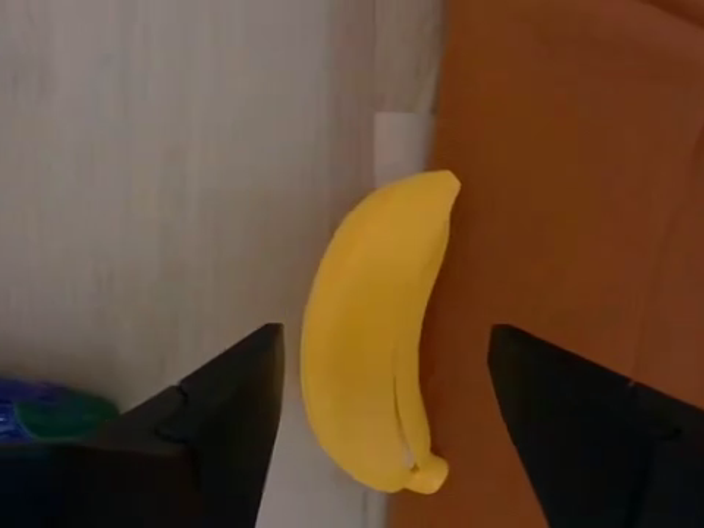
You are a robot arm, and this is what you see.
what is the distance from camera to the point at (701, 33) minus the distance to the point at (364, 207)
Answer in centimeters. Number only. 3.2
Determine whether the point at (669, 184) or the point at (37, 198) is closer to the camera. point at (37, 198)
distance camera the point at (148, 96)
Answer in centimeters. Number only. 13.3
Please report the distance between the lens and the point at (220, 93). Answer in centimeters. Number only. 13.7
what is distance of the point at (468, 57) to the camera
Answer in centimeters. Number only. 14.5
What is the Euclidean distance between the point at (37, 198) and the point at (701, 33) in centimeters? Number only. 21.5
